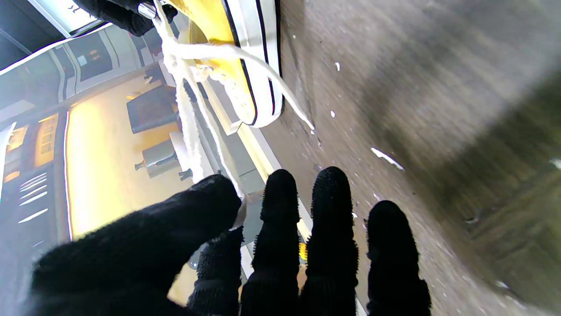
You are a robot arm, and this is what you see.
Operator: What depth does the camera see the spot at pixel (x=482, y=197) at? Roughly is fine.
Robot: The depth is 8cm.
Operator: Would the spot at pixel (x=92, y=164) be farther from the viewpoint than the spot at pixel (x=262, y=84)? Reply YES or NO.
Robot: YES
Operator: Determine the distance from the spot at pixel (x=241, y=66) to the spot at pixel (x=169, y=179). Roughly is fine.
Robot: About 51cm.
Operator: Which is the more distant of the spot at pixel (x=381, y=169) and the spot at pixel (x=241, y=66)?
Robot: I'd go with the spot at pixel (x=241, y=66).
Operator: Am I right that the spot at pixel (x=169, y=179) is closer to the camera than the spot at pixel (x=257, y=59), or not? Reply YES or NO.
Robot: NO
